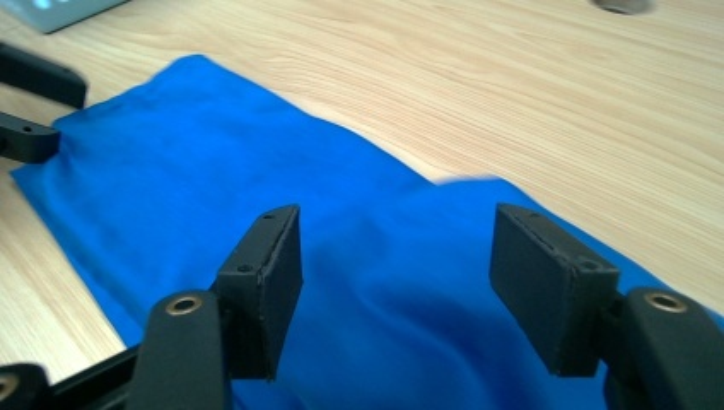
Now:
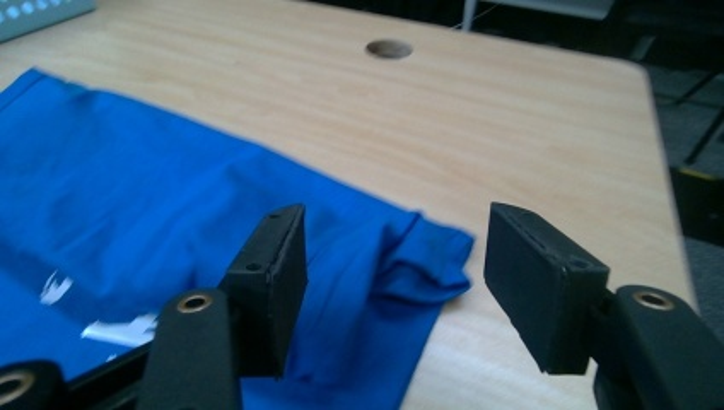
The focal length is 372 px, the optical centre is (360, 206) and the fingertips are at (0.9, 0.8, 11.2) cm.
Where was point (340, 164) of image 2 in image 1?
[592, 146]
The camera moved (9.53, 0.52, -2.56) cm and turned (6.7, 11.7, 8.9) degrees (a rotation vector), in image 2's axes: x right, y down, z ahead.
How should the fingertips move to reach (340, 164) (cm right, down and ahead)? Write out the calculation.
Same point in image 1: (592, 146)
Lens distortion: small
Without the rotation = (592, 146) rotated by (-6.7, -11.7, -8.9) degrees = (488, 168)
Disparity in x = 488 − 340 = 148 px
Pixels from centre = 488 − 360 = 128 px
Depth = (focal length × move right − pixels from centre × move ahead) ÷ disparity = (372 × 9.53 − 128 × (-2.56)) ÷ 148 = (3545.16 − (-327.68)) ÷ 148 = 3872.84 ÷ 148 = 26.2 cm
Right of the camera = (x − centre x) × depth ÷ focal length = (340 − 360) × 26.2 ÷ 372 = -1.4 cm
Down from the camera = (y − centre y) × depth ÷ focal length = (164 − 206) × 26.2 ÷ 372 = -3.0 cm
From the fingertips = (right, down, depth) − fingertips = (-1.4, -3.0, 26.2) − (0.9, 0.8, 11.2) = (-2.3, -3.8, 15.0) cm
Is that point where the fingertips would close? no
